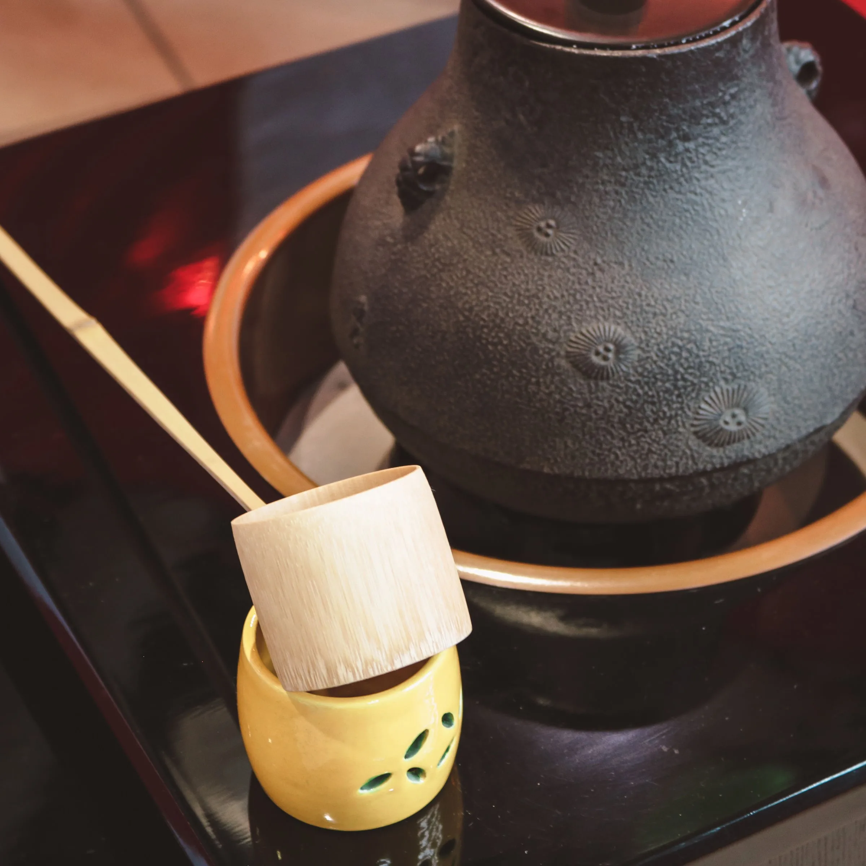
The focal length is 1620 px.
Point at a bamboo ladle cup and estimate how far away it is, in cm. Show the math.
Position in the image: (351, 578)
Opposite edges: (253, 601), (452, 556)
Size in pixels = √((452 − 253)² + (601 − 556)²) = 204 px
Actual size ≈ 5.5 cm
Distance from the camera = focal length × actual size ÷ size in pixels = 1620 × 5.5 ÷ 204 = 43.7 cm
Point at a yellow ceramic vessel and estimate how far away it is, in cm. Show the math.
Position in the image: (350, 741)
Opposite edges: (241, 729), (455, 752)
Size in pixels = √((455 − 241)² + (752 − 729)²) = 215 px
Actual size ≈ 6.2 cm
Distance from the camera = focal length × actual size ÷ size in pixels = 1620 × 6.2 ÷ 215 = 46.7 cm
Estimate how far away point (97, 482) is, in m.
0.601
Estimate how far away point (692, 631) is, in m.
0.548
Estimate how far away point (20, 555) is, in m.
0.575
